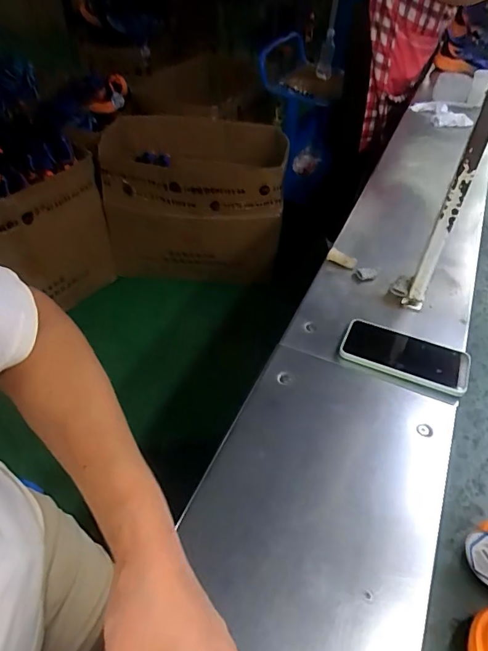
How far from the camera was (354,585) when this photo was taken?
0.411 metres

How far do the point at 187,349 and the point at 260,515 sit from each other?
1070 mm

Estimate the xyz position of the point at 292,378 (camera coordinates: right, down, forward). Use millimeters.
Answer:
(63, 68, 586)

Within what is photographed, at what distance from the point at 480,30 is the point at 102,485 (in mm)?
1810

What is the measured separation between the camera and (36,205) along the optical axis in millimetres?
1366

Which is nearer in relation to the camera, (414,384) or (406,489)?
(406,489)

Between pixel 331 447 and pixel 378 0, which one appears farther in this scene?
pixel 378 0

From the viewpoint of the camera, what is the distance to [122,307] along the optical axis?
1.461 m

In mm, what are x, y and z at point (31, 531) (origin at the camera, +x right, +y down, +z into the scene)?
(-187, 180, 400)

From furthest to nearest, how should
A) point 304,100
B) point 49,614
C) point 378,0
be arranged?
point 304,100 → point 378,0 → point 49,614

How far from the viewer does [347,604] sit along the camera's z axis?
1.314 ft

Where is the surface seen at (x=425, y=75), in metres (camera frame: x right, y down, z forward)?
(0.577, -0.795, 1.448)

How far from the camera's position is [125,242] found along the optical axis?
5.403 feet

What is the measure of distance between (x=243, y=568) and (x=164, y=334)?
110.4 centimetres

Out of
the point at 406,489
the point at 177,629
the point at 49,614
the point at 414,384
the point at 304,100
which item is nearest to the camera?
the point at 177,629

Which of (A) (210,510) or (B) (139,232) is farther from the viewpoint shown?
(B) (139,232)

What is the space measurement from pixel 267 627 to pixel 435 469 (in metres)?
0.250

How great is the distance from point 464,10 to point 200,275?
1.188 m

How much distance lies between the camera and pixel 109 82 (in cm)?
161.9

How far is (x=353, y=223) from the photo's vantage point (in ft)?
2.936

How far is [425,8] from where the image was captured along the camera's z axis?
130.3cm

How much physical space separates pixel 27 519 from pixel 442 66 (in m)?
1.785

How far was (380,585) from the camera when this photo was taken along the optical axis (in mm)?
413
